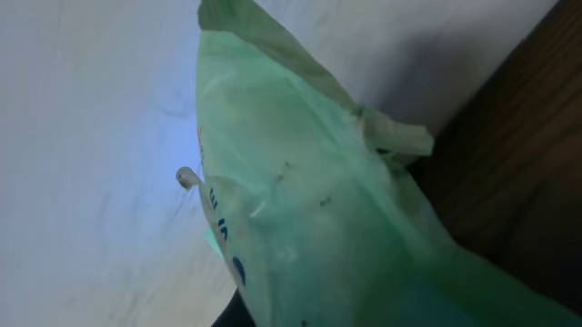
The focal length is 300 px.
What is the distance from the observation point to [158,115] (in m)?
0.142

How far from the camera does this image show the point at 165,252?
201 mm

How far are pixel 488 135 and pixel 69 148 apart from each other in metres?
0.232

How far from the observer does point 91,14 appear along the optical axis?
11.2cm

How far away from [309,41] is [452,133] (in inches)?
4.87

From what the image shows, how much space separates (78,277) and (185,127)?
13.9 cm

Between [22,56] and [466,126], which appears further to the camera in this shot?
[466,126]

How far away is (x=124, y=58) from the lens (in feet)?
0.406

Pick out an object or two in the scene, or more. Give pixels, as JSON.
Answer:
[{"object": "green packet", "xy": [309, 209]}]

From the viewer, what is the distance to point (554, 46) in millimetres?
163

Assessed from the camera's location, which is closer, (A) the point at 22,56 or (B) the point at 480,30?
(A) the point at 22,56

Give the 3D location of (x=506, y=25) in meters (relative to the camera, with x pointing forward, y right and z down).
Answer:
(0.157, 0.117, -0.073)

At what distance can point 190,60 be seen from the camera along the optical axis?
130mm

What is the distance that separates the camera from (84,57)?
0.120m

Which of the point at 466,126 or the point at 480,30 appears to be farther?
the point at 466,126

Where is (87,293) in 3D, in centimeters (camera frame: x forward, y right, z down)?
(20.8, -14.3, 9.4)

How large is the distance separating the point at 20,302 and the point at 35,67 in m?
0.174

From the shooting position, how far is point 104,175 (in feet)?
0.507
